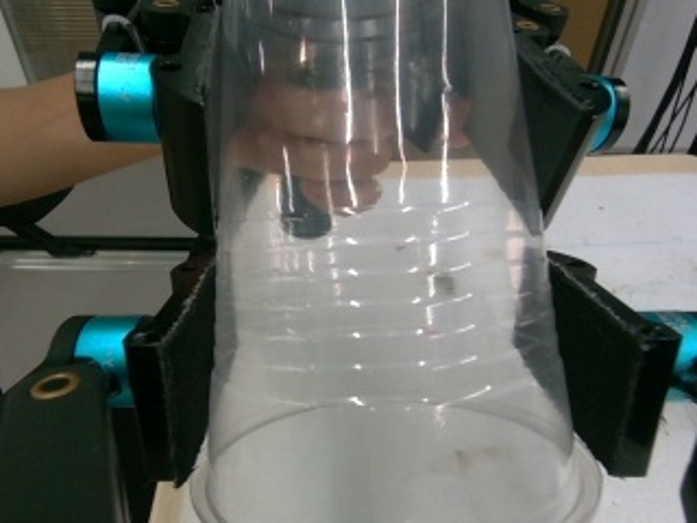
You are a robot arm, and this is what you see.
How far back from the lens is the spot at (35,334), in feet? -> 4.4ft
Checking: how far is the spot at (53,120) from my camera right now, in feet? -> 0.9ft
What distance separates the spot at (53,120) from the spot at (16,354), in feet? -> 4.2ft
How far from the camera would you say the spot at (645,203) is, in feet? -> 1.6ft
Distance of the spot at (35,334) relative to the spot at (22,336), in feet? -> 0.1ft
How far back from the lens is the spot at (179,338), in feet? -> 0.2ft
